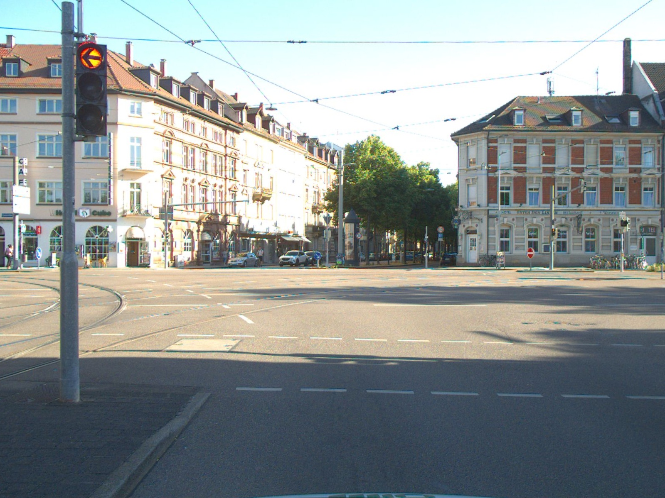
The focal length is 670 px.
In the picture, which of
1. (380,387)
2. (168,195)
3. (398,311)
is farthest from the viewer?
(168,195)

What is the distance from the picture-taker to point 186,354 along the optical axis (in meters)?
8.93

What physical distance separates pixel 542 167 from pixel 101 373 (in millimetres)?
54654

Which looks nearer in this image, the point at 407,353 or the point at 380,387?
the point at 380,387

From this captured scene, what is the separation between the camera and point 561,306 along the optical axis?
16.9m

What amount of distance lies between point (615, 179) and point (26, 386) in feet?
191

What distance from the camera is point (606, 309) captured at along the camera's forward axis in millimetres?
16172

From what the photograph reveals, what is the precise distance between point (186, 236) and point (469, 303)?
51871 mm

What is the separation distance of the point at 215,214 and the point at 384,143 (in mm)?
19180

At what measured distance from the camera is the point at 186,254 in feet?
216

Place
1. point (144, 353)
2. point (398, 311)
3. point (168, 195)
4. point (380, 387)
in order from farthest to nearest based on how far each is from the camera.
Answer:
point (168, 195), point (398, 311), point (144, 353), point (380, 387)

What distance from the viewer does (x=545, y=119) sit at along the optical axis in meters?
58.9

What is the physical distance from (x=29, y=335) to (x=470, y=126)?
53401mm

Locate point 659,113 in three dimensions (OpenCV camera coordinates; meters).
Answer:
(28.54, -11.34, 57.98)

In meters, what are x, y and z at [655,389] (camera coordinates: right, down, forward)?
(3.55, 1.48, 7.33)

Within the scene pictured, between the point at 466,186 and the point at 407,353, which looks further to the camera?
the point at 466,186

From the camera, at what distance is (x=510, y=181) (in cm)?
5757

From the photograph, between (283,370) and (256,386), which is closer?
(256,386)

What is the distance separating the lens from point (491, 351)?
969 centimetres

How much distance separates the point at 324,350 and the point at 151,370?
263cm

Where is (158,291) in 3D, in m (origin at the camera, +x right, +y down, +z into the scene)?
(-5.61, 1.29, 21.71)

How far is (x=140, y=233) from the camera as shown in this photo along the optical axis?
5767 centimetres

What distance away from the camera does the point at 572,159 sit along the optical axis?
57.6m
